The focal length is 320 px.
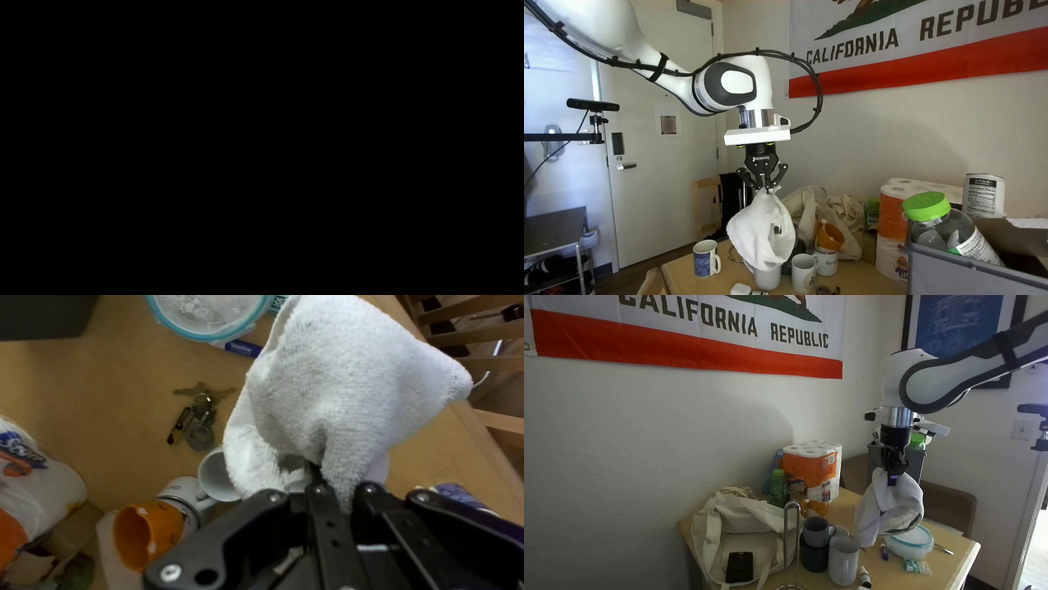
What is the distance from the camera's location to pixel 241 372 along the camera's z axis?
477mm

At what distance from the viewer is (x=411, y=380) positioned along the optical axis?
13.1cm

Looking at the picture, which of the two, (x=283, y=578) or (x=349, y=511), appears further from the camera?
(x=349, y=511)

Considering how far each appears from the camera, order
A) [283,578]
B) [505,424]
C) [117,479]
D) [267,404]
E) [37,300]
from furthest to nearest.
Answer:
[117,479] → [505,424] → [37,300] → [267,404] → [283,578]

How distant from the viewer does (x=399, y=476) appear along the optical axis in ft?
1.641

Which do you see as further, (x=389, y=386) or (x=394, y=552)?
(x=389, y=386)

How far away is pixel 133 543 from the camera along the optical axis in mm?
427

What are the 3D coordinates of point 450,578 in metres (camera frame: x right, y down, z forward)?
(0.044, 0.031, 0.073)

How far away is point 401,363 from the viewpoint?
128mm

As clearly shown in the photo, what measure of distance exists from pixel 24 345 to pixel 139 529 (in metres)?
0.341

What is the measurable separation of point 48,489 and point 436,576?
0.556 m

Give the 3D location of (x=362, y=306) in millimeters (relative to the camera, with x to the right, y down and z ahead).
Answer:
(41, -56, 130)

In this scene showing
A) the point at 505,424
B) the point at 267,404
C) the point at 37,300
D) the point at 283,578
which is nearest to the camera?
the point at 283,578

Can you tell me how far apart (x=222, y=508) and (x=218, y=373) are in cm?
22.5

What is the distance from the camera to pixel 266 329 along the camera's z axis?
0.450 m

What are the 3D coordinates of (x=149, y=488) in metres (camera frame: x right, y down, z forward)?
(-0.193, 0.079, 0.551)

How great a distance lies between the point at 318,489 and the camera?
0.417 feet

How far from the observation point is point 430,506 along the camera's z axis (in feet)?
0.372

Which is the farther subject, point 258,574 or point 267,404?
point 267,404

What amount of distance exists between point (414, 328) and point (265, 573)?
44.1cm

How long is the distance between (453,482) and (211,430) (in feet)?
1.278

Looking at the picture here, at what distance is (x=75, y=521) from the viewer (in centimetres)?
51.8

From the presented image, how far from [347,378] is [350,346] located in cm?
1.3
